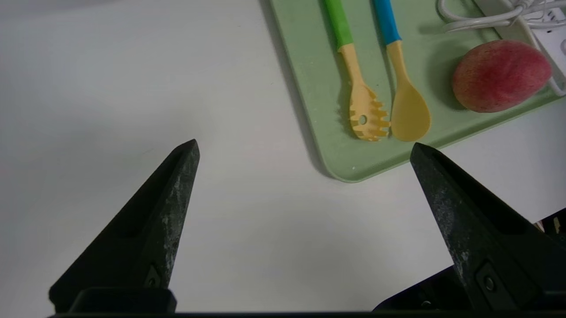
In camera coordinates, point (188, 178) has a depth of 11.0 centimeters.
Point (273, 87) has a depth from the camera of 27.6 centimeters.
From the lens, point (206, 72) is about 26.2 centimeters away.
